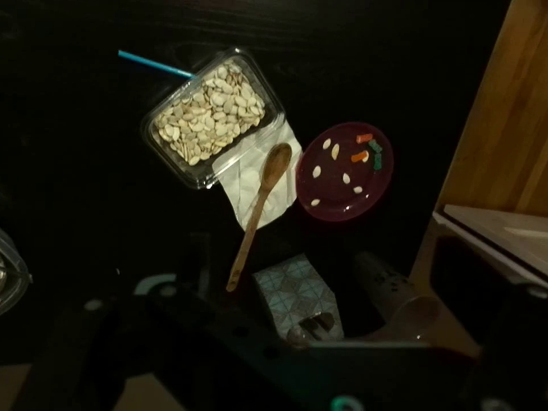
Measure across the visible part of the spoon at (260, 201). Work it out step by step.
Real size ≈ 26.3 cm
Edge pixels: (229, 275), (286, 143)
Apparent size = √((286 − 229)² + (275 − 143)²) = 144 px
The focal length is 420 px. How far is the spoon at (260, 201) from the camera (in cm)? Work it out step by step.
Depth = focal length × real size ÷ apparent size = 420 × 26.3 ÷ 144 = 76.7 cm
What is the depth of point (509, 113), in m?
1.760
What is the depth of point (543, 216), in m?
2.062
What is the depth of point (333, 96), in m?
0.684
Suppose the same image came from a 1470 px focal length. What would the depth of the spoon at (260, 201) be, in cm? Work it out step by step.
Depth = focal length × real size ÷ apparent size = 1470 × 26.3 ÷ 144 = 268.5 cm
